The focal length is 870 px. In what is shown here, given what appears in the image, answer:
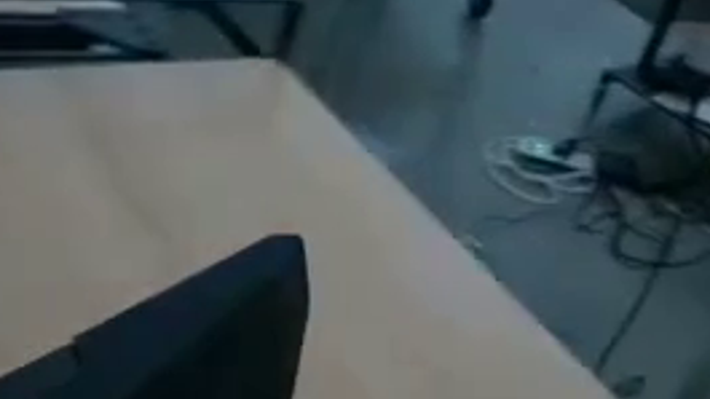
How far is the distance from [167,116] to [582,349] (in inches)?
60.93

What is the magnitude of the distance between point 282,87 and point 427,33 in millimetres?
2588

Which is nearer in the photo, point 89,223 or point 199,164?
point 89,223

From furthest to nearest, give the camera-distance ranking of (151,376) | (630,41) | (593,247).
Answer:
1. (630,41)
2. (593,247)
3. (151,376)

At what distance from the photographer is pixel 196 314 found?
0.280 ft

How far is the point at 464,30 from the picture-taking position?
3.014m

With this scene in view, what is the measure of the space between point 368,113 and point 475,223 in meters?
0.478

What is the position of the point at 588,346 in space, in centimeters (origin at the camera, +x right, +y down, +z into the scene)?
(47.9, 30.1, 176.4)

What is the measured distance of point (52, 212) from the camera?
279 mm

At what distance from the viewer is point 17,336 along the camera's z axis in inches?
9.38

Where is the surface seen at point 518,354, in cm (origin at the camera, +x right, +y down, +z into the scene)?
(5.2, 4.9, 27.5)

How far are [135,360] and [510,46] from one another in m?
3.042

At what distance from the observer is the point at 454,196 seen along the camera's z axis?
210.1 centimetres

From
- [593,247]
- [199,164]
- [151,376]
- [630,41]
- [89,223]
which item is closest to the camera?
[151,376]

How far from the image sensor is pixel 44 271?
0.848ft

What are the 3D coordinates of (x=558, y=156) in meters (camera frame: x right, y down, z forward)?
(0.569, -0.119, 2.380)

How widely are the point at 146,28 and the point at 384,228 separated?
404 millimetres

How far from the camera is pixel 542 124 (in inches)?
101.08

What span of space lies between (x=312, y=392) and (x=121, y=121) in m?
0.135

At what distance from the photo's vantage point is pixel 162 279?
26.7cm

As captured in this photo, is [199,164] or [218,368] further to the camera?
[199,164]

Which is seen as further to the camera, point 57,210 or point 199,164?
point 199,164

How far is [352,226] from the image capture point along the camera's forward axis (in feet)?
1.015
